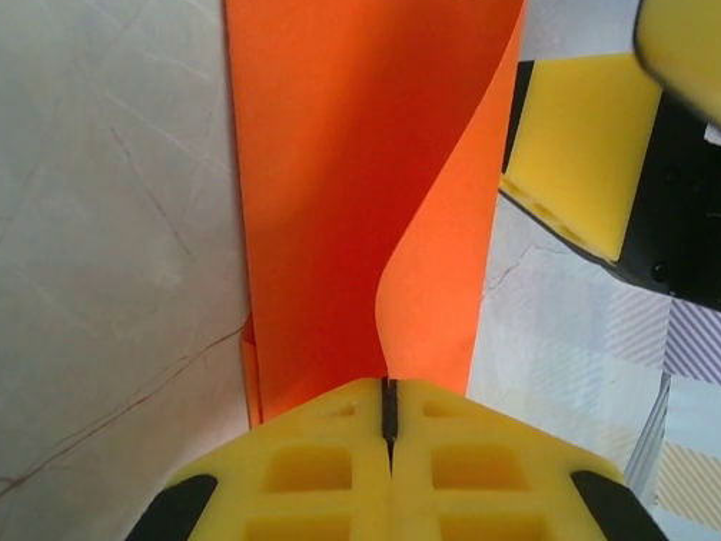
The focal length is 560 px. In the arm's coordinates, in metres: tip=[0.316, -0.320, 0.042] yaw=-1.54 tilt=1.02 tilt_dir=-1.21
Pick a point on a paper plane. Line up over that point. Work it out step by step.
Paper plane: pixel (352, 169)
Going straight down, the gripper lands at: (322, 388)
Offset right in the picture: about 0.010 m
Offset up in the picture: about 0.038 m
Picture right, in the arm's axes = (cos(yaw), sin(yaw)) = (cos(-1.54), sin(-1.54)) = (0.031, -1.000)
Picture up, in the arm's axes = (-sin(yaw), cos(yaw)) = (1.000, 0.031)
Move = offset right * picture right + offset up * picture up = 0.010 * (0.031, -1.000) + 0.038 * (1.000, 0.031) = (0.038, -0.009) m
New position = tip + move = (0.316, -0.320) + (0.038, -0.009) = (0.354, -0.329) m
Length of the move = sqrt(0.038^2 + (-0.009)^2) = 0.039 m
Lined up before moving (within 0.02 m)? 0.039 >= 0.02, so no
